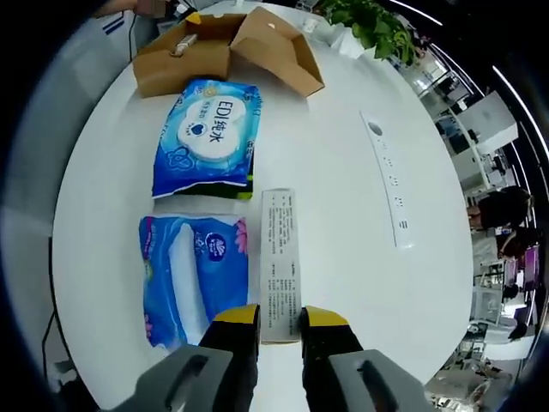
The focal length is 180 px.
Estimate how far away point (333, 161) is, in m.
0.256
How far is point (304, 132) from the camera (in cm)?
25.4
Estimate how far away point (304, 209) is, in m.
0.223
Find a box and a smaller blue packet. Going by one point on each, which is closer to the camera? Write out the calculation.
Box: pixel (280, 276), depth: about 11.6 cm
Smaller blue packet: pixel (208, 133), depth: about 17.0 cm
Compare the depths: 11.6 < 17.0
Answer: box
